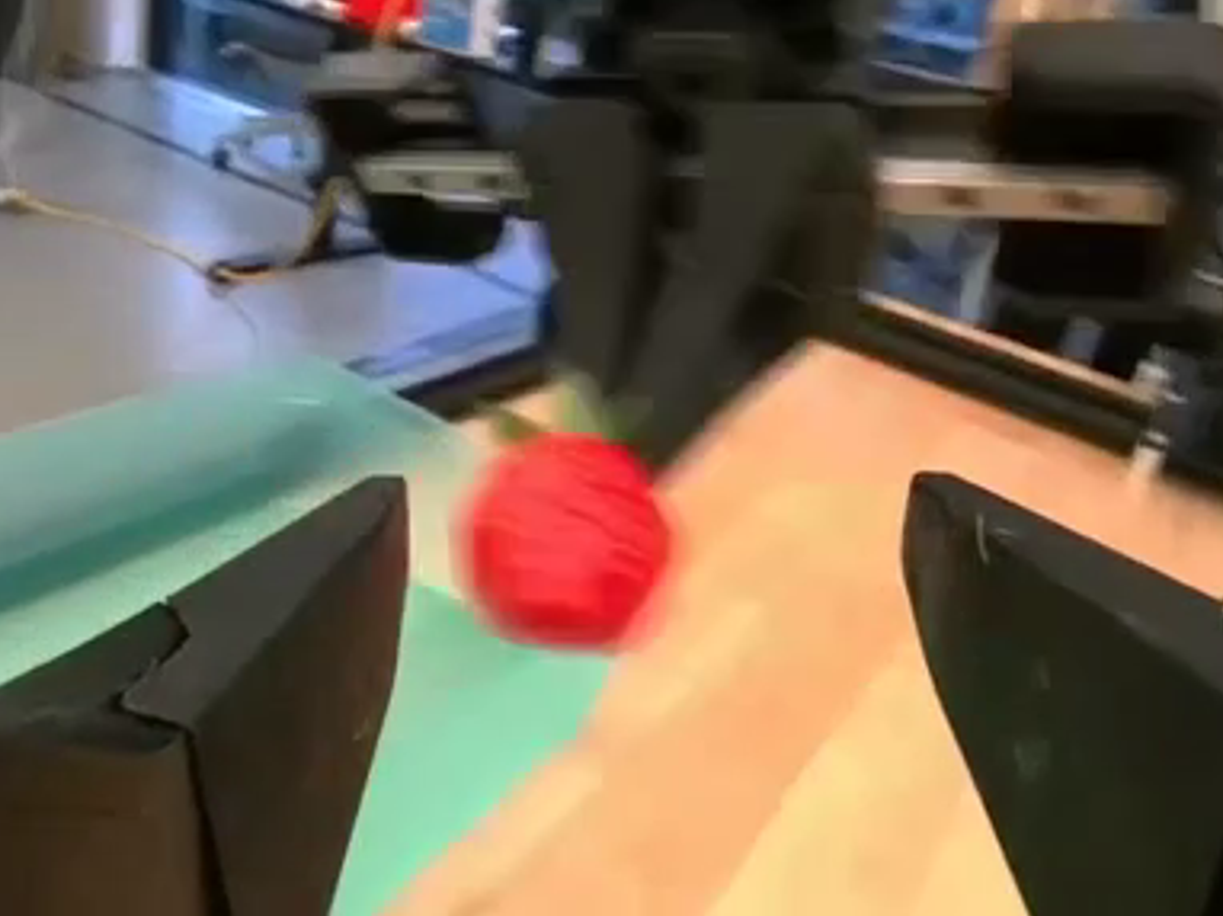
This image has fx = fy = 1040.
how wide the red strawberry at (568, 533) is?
1.1 in.
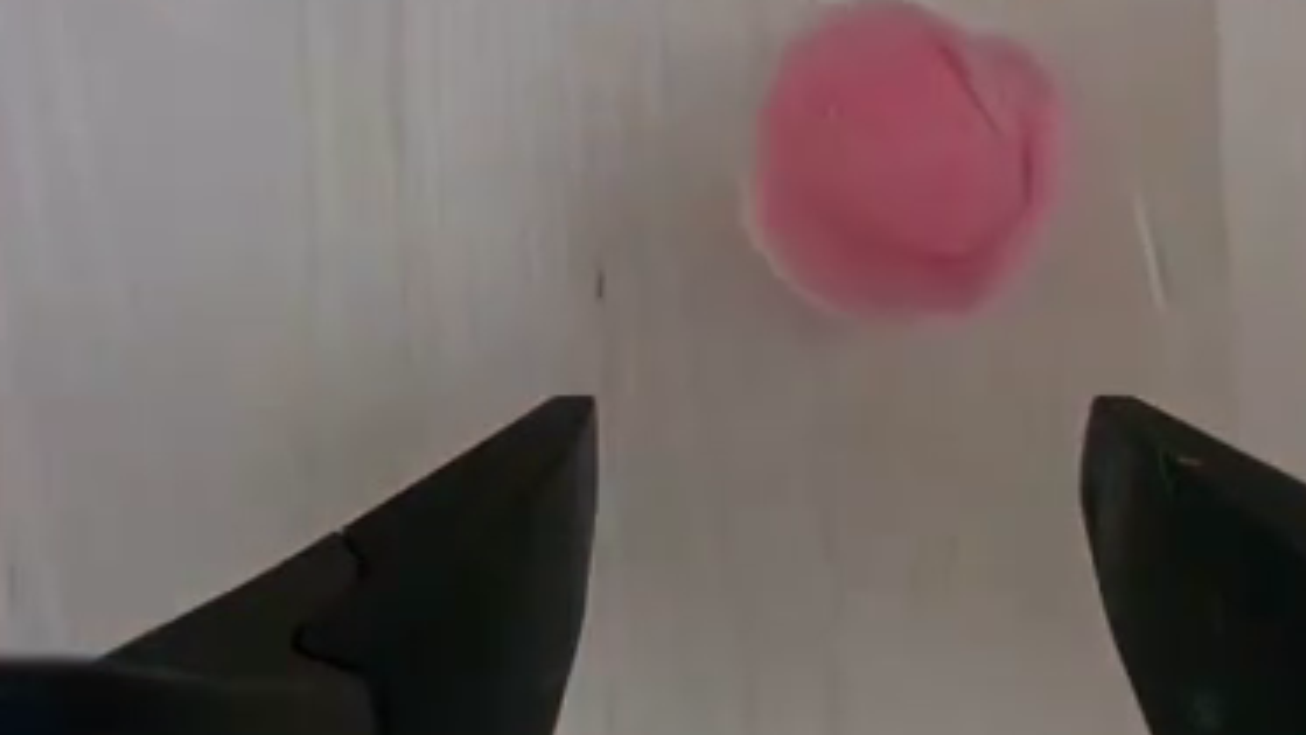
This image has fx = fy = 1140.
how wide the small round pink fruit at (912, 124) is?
1.1 in.
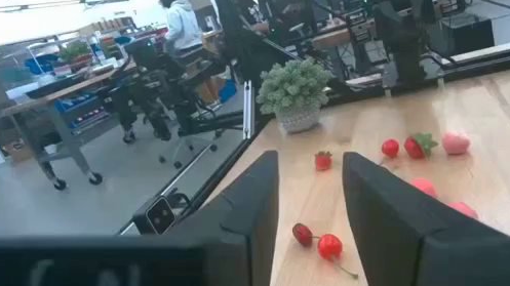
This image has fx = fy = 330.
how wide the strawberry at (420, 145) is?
1.5 in.
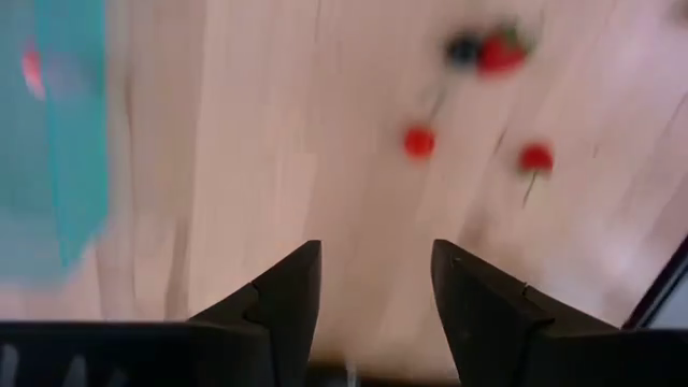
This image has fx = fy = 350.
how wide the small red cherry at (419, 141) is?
0.9 in.
